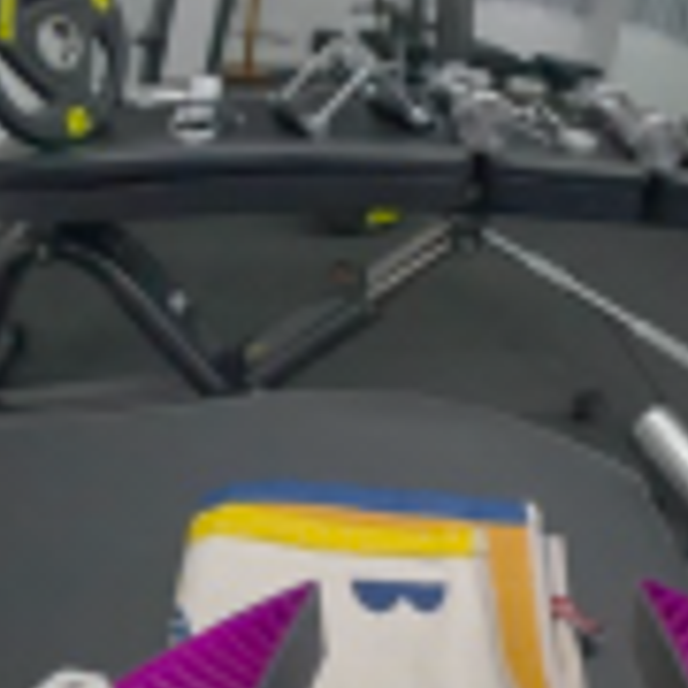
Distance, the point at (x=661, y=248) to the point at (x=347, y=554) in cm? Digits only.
232.2

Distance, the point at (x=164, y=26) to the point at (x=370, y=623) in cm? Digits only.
218.4

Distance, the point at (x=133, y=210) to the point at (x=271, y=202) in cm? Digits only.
16.3

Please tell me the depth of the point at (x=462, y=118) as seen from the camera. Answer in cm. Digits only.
80.0

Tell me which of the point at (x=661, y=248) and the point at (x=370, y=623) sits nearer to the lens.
point at (x=370, y=623)

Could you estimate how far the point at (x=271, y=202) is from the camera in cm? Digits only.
76.4

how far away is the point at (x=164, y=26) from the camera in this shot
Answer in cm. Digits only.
201.6

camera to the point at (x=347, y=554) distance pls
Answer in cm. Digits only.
32.9

